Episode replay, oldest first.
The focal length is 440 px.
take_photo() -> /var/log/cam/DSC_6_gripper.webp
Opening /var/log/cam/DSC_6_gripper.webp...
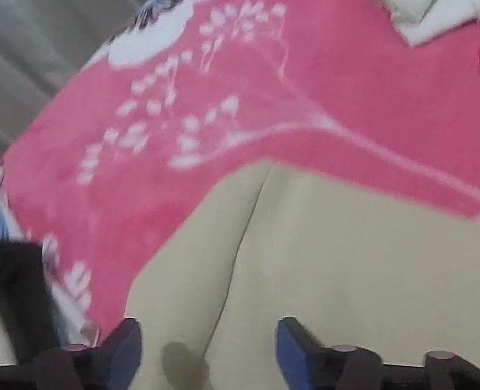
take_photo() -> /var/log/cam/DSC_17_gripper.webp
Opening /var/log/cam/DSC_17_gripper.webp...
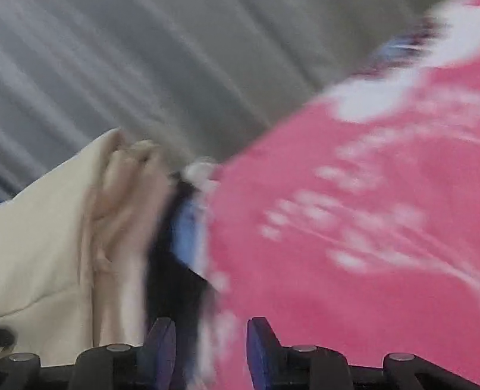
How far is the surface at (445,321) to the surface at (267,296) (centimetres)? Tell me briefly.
Estimated: 12.2 centimetres.
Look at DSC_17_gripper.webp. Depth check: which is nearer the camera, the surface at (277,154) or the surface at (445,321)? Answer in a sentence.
That's the surface at (445,321).
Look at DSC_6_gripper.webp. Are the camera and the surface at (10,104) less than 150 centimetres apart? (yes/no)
yes
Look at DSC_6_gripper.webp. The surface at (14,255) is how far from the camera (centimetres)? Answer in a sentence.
Its depth is about 26.9 centimetres.
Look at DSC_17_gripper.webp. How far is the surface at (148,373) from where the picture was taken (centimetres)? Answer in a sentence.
That's 9.2 centimetres.
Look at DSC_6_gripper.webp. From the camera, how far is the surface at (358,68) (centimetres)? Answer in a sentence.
I'd say 26.7 centimetres.
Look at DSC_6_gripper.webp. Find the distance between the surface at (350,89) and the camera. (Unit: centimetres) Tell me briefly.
Looks like 26.0 centimetres.
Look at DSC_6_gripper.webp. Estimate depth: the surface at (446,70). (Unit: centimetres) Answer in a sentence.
It's 23.6 centimetres away.
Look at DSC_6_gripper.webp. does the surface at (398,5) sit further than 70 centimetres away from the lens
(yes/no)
no
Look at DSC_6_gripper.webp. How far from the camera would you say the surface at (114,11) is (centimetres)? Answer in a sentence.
That's 116.8 centimetres.
